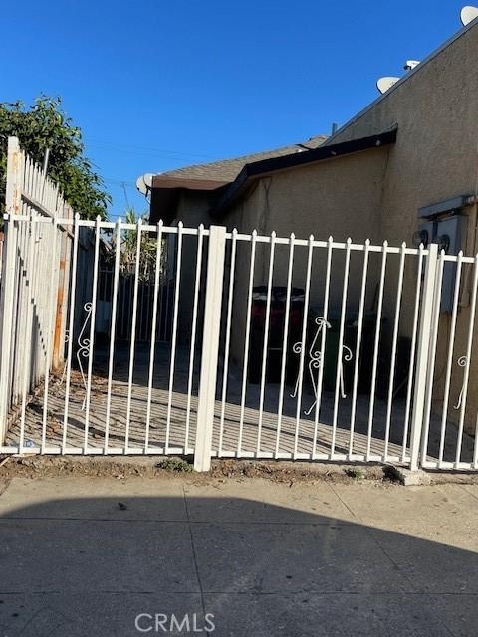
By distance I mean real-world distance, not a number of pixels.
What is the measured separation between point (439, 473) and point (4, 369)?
380 centimetres

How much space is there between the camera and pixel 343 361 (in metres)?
8.63

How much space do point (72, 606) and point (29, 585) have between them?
319 millimetres

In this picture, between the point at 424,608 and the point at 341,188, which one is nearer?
the point at 424,608

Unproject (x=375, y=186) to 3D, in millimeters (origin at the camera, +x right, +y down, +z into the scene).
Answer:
(2174, -2095, 9766)

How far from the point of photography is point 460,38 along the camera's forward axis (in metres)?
7.53

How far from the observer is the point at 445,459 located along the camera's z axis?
19.5 ft

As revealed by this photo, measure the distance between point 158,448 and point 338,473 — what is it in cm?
154

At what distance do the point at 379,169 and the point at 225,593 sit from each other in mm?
7839

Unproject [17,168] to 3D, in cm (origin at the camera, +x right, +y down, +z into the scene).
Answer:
(-185, -125, 514)

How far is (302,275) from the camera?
33.3ft

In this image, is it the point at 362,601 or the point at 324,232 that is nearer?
the point at 362,601

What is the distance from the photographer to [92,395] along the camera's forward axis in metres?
8.03

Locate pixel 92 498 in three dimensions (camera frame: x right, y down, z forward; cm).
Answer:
(-106, 130, 446)

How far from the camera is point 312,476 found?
5184 mm

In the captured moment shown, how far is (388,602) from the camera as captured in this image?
3301mm

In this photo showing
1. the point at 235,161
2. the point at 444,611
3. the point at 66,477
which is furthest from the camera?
the point at 235,161

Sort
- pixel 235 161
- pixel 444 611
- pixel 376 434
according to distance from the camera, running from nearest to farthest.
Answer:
pixel 444 611 → pixel 376 434 → pixel 235 161

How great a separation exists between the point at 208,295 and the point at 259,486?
1.59 meters

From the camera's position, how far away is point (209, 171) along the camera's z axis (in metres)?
16.0

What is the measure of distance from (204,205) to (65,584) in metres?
13.1

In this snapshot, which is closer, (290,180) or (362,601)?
(362,601)

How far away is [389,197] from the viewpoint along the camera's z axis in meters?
9.48
